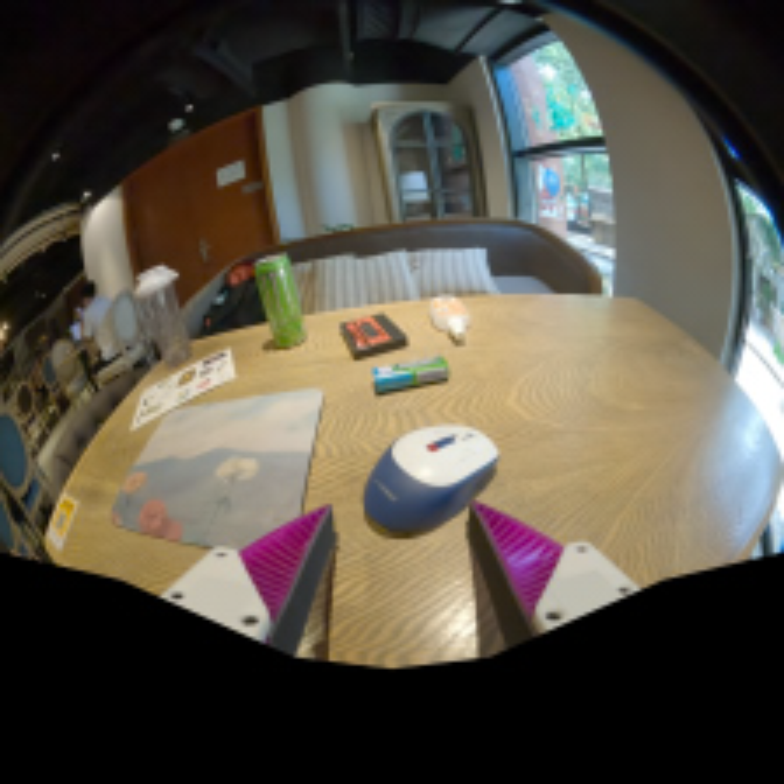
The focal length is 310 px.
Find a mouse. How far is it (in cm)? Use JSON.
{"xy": [425, 477], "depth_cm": 19.8}
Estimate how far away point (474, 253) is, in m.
1.273
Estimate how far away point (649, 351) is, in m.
0.347
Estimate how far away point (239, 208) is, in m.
2.411
